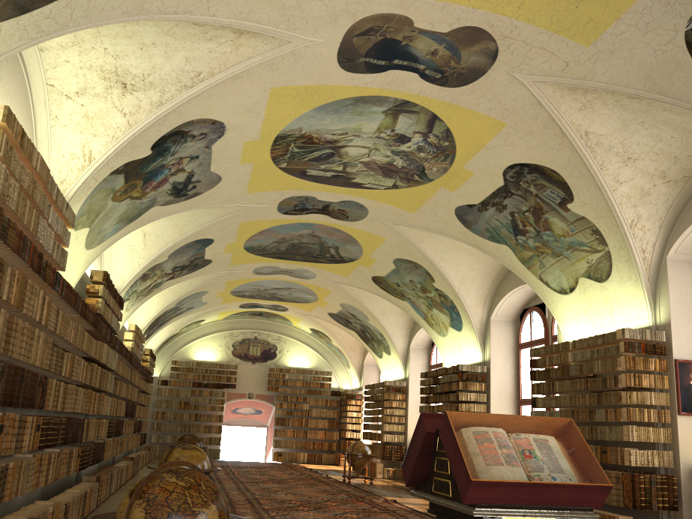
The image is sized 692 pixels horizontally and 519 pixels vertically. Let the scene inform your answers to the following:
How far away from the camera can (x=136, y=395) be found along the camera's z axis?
79.9 ft

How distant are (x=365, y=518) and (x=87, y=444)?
21.2 feet

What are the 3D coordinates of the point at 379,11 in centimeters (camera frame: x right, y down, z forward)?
(47, -345, 931)

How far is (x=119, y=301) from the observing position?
16888mm

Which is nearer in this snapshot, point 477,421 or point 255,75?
point 477,421

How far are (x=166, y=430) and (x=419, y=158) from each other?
24.4m

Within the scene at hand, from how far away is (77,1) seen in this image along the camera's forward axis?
6922 millimetres

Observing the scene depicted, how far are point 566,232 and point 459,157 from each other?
2.76 m

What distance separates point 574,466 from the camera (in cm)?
559

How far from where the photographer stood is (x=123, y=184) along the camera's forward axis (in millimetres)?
12024

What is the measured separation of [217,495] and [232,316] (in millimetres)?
30639

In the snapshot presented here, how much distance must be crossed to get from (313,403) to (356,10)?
28.2 m

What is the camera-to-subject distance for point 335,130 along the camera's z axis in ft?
42.9

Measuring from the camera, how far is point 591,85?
1016 cm

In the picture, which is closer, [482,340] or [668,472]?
[668,472]

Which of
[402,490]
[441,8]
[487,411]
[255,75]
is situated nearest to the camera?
[441,8]

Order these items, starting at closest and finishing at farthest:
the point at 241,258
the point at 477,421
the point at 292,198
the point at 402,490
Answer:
the point at 477,421
the point at 292,198
the point at 402,490
the point at 241,258

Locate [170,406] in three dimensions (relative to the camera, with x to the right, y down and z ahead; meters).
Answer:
(-8.89, 7.43, 33.59)

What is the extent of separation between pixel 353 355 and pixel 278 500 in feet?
62.2

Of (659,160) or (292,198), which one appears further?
(292,198)

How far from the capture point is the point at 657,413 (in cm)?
1181

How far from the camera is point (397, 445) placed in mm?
26960

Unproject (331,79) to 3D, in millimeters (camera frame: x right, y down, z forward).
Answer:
(-249, -2994, 11084)
